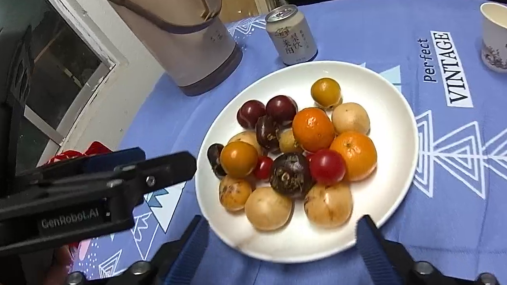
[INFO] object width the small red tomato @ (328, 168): 2.9 centimeters
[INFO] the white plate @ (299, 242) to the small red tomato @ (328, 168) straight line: 7.9 centimeters
